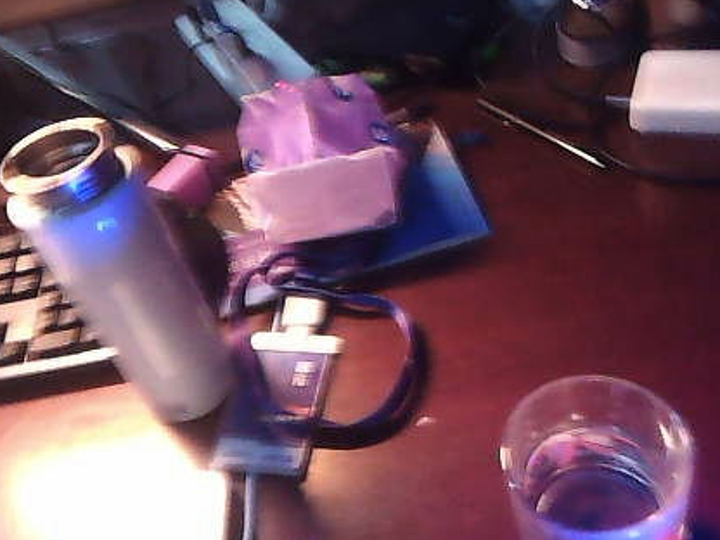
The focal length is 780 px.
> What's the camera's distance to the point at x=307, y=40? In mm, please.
777 mm
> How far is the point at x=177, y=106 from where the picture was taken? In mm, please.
809 mm
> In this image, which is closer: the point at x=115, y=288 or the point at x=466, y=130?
The point at x=115, y=288
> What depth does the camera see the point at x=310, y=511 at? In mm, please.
453 mm
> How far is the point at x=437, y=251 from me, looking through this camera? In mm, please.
572 mm
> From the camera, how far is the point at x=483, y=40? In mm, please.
731 mm
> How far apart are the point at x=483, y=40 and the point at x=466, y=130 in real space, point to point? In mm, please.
118 mm
